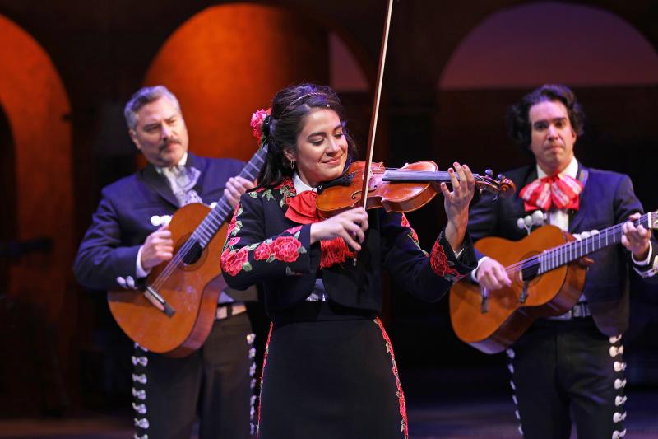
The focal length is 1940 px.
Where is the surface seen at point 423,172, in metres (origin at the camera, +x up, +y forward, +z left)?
(0.11, 4.74, -0.23)

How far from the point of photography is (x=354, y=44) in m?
12.5

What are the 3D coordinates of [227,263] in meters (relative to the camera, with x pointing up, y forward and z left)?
(-0.11, 4.88, 0.26)

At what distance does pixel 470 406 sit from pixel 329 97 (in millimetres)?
7186

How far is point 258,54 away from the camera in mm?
14953

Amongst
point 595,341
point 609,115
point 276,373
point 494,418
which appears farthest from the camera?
point 609,115

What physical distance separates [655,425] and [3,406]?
441 cm

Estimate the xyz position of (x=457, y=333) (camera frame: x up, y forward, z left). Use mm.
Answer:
(-423, 7234, -480)

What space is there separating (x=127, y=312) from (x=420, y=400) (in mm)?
5557

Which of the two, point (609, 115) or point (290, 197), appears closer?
point (290, 197)

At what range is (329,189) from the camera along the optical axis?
4.96 metres

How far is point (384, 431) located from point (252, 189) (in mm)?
827

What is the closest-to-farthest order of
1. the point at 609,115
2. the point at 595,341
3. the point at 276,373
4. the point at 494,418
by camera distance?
the point at 276,373
the point at 595,341
the point at 494,418
the point at 609,115

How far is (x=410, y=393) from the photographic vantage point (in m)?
12.8

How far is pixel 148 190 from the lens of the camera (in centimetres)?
716

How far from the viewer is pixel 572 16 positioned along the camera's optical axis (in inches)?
575

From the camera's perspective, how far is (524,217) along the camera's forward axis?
23.1 feet

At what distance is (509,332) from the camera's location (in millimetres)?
6770

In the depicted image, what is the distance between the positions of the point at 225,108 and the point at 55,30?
2749mm

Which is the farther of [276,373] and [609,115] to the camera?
[609,115]

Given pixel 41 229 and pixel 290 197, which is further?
pixel 41 229

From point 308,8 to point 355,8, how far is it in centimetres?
31

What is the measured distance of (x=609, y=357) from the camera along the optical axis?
643 cm
